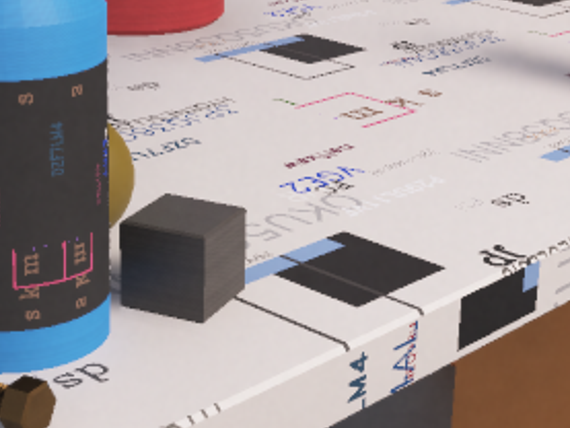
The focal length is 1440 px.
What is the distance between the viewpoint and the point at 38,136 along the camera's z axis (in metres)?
0.444

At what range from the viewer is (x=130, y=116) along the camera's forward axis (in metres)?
0.738

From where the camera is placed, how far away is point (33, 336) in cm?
46.7

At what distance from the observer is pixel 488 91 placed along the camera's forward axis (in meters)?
0.802

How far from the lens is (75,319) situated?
1.556 feet

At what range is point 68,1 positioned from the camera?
44.1cm

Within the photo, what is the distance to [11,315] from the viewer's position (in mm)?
462

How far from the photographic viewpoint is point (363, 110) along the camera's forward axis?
761 millimetres

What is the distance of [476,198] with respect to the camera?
63.8 centimetres

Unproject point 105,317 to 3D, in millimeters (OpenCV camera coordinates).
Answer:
(-61, 35, 492)
